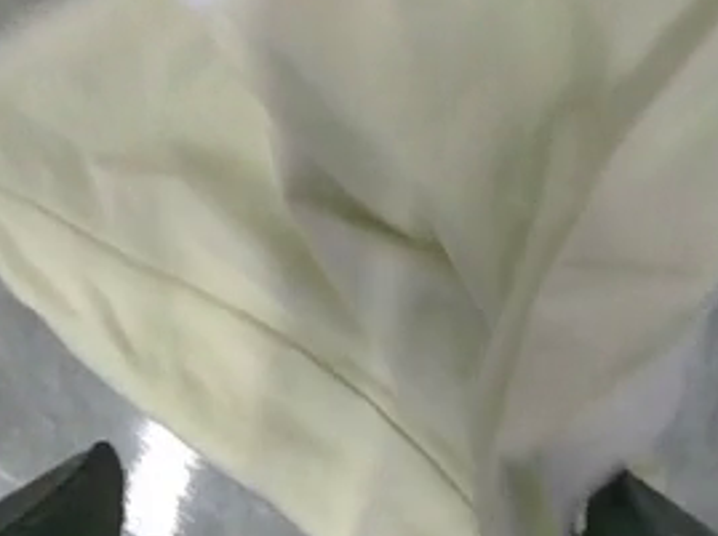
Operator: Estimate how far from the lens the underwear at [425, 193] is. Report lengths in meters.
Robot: 0.179 meters
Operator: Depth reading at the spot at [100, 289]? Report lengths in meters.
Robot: 0.224 meters
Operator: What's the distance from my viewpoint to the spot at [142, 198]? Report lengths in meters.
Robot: 0.234 meters
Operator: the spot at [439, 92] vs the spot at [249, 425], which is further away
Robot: The spot at [249, 425]
